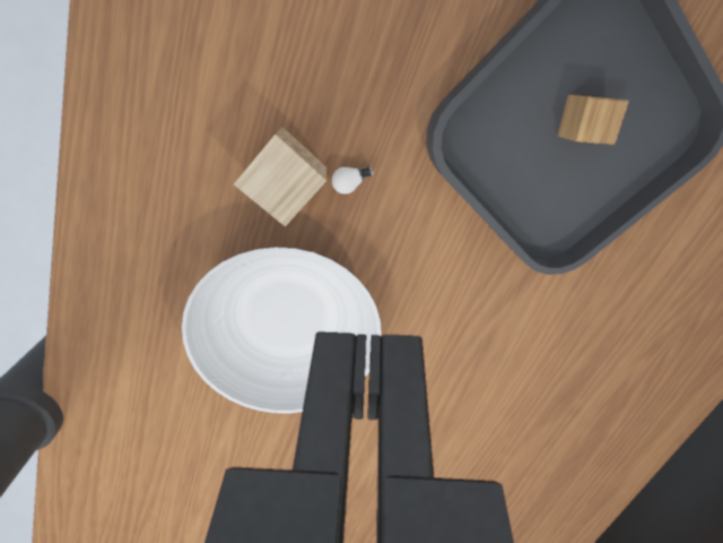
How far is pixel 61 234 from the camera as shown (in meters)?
0.409

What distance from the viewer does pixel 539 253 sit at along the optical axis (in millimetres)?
452

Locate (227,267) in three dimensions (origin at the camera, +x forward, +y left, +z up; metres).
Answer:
(0.398, 0.126, 0.004)

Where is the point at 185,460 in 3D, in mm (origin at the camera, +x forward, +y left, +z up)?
(548, 228, -246)

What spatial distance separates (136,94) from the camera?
0.362 metres

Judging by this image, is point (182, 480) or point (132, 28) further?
point (182, 480)

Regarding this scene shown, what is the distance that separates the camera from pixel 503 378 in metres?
0.526

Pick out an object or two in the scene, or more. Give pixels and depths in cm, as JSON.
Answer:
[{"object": "bulb", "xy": [349, 178], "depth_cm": 38.3}, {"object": "cube", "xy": [592, 119], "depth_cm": 35.9}, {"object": "bowl", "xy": [271, 324], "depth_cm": 46.4}, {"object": "tray", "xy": [555, 172], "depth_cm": 41.4}, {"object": "block", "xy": [282, 177], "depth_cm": 34.7}]

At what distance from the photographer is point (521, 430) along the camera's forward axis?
567 millimetres

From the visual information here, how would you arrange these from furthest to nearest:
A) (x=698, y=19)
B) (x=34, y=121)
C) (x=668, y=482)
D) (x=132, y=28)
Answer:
(x=34, y=121) → (x=668, y=482) → (x=698, y=19) → (x=132, y=28)

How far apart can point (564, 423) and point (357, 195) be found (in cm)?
42.3

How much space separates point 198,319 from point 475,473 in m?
0.438

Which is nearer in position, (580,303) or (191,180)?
(191,180)

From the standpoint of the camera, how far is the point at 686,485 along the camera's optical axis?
0.691 m

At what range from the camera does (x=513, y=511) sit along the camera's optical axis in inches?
25.21

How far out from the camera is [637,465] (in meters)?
0.615

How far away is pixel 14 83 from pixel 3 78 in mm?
22

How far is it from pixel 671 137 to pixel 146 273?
21.15 inches
